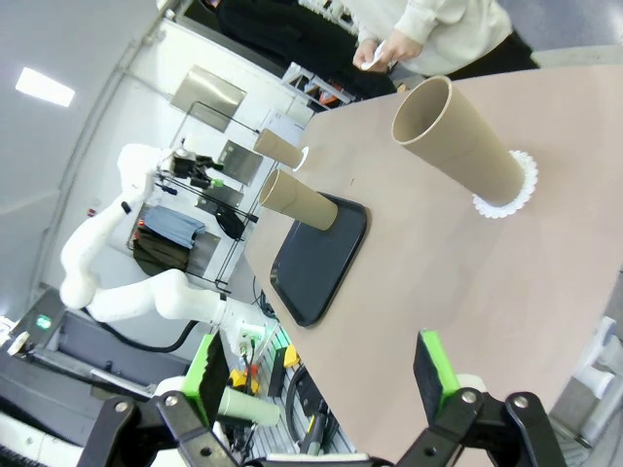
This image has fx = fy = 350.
- depth reading for the surface at <108, 427> (meters): 0.076
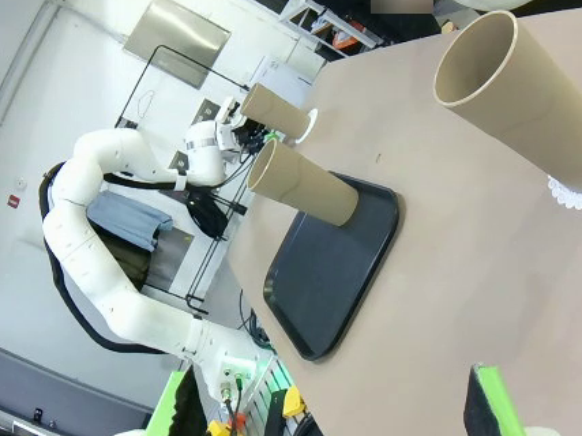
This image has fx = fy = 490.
- depth reading for the surface at <179, 200> (meters): 4.536
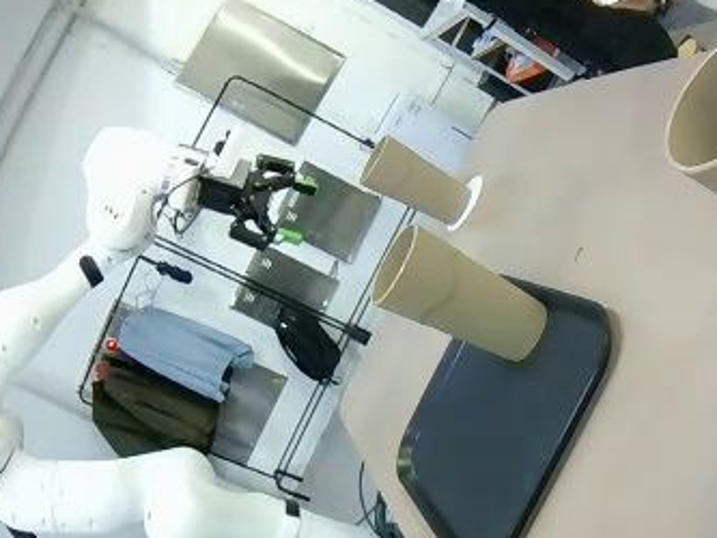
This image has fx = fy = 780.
- depth reading for the surface at <22, 85> (meters): 4.059
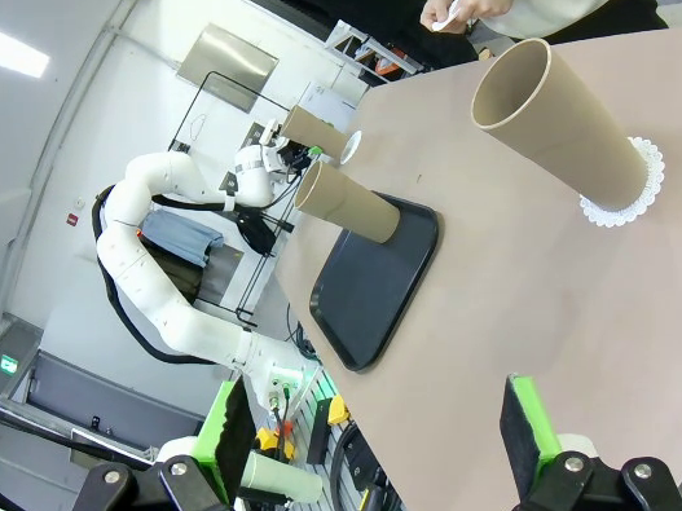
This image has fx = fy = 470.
- depth reading for the surface at <185, 48> (meters): 4.062
